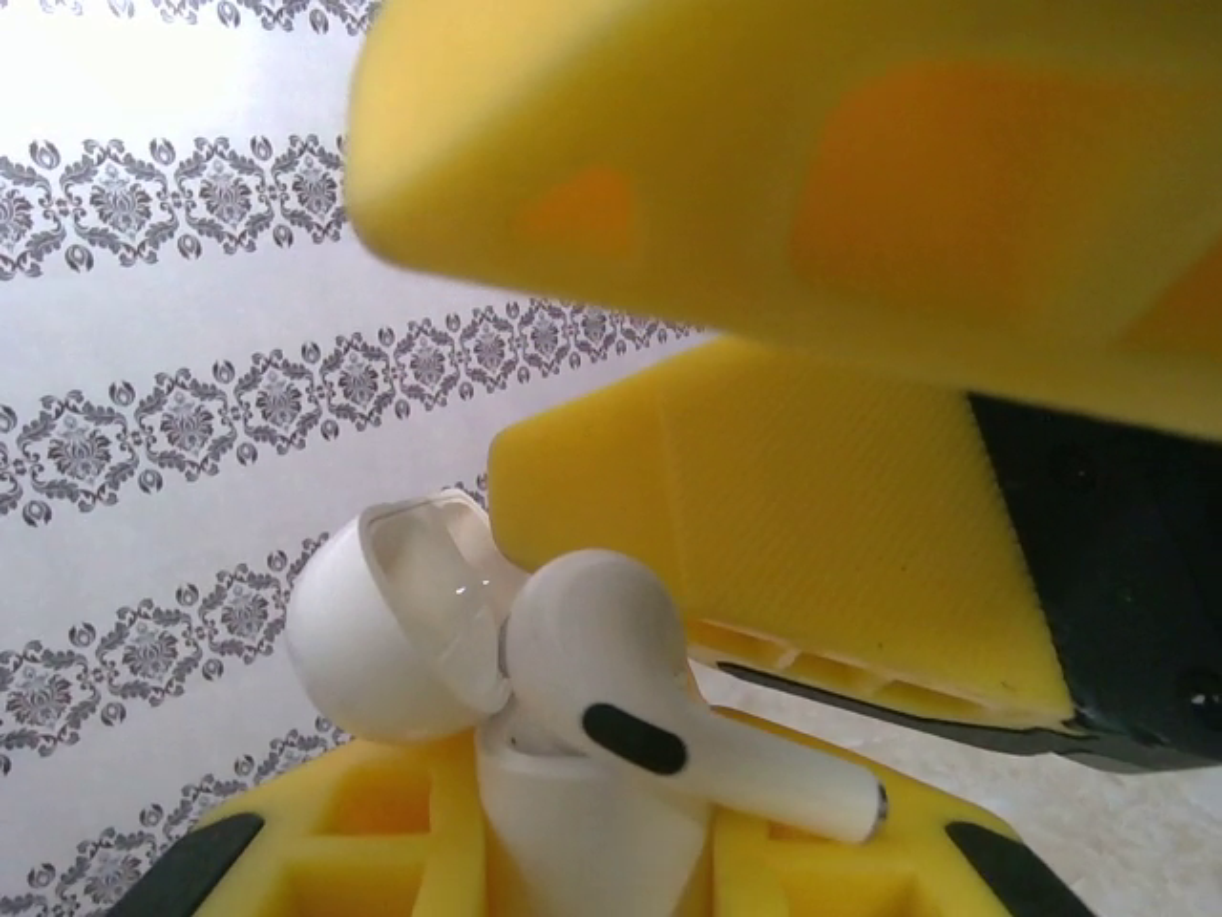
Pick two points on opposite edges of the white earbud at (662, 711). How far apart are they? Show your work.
Physical size ≈ 2.9 cm
Opposite edges: (525, 586), (783, 822)
Size in pixels = √((783 - 525)² + (822 - 586)²) = 350 px
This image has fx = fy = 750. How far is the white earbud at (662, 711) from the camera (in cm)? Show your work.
Distance from the camera = focal length × physical size / size in pixels = 750 × 2.9 / 350 = 6.2 cm
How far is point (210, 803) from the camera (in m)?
0.509
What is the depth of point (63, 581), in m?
0.437
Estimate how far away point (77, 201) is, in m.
0.422
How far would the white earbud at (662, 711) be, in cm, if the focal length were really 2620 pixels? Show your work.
Distance from the camera = focal length × physical size / size in pixels = 2620 × 2.9 / 350 = 21.7 cm
